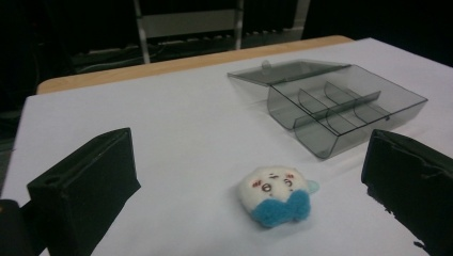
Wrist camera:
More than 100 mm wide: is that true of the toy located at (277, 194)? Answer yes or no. No
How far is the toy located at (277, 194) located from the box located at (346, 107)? About 216 mm
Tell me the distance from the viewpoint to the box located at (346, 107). About 346 mm
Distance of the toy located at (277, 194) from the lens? About 203 mm
